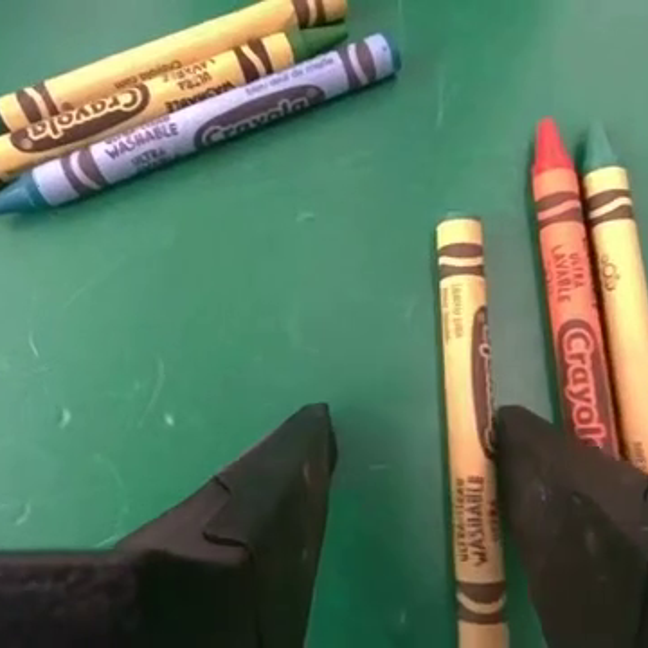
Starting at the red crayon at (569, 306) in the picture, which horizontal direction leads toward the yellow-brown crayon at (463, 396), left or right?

left

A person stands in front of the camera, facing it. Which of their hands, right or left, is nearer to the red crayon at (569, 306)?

left

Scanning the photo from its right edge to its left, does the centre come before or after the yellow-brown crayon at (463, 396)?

after

